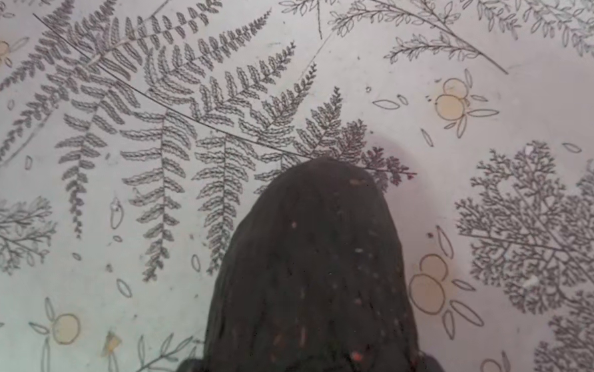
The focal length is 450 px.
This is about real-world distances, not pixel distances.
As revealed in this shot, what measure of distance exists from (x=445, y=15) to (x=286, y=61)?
6.4 centimetres

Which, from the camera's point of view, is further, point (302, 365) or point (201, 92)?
point (201, 92)

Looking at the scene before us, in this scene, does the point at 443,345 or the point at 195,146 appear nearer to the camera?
the point at 443,345

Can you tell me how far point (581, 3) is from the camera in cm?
16.3

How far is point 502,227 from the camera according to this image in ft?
0.459

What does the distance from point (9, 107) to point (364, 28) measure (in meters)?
0.137

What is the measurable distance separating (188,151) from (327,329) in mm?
91

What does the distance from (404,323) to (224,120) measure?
9.4 cm

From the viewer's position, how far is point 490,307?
133mm

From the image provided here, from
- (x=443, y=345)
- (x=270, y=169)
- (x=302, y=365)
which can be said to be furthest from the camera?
(x=270, y=169)

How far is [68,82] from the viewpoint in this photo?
0.170m

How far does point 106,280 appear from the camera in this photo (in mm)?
146

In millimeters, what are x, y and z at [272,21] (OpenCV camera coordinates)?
(-10, -62, 171)

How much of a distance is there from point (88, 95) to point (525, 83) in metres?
0.160

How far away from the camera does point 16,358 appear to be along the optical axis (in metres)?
0.141

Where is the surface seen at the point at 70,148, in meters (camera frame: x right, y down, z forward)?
(-0.080, -0.013, 0.161)

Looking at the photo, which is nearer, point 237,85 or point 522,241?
point 522,241

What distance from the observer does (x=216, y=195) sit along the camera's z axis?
15.1cm

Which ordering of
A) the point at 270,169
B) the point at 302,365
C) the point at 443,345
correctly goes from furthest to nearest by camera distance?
the point at 270,169 > the point at 443,345 > the point at 302,365

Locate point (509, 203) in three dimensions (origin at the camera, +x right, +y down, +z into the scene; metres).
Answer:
(0.067, 0.004, 0.142)

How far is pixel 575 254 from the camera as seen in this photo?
0.445 ft

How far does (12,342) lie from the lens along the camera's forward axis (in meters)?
0.143

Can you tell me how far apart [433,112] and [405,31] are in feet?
0.111
